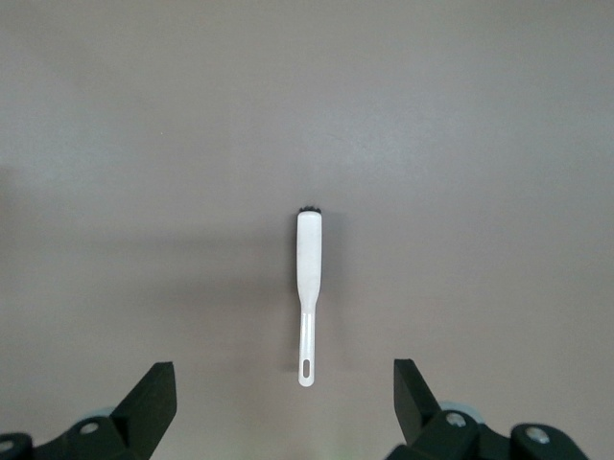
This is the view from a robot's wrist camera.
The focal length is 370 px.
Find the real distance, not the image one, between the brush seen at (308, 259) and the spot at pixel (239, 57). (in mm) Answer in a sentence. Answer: The vector from the brush seen at (308, 259) to the spot at pixel (239, 57) has a length of 344 millimeters.
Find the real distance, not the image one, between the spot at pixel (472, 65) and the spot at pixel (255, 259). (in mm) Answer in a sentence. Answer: The vector from the spot at pixel (472, 65) to the spot at pixel (255, 259) has a length of 476 millimeters.
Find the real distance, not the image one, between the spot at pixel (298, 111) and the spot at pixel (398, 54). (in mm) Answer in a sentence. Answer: The vector from the spot at pixel (298, 111) to the spot at pixel (398, 54) has a length of 183 millimeters.
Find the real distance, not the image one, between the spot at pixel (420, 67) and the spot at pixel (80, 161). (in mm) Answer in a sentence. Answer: The vector from the spot at pixel (420, 67) to the spot at pixel (80, 161) has a length of 585 millimeters.
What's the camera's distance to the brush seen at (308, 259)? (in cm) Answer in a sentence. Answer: The distance between the lens and the brush seen at (308, 259) is 60.0 centimeters.
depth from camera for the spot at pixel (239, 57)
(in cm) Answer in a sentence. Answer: In this image, the depth of the spot at pixel (239, 57) is roughly 59.3 centimeters.
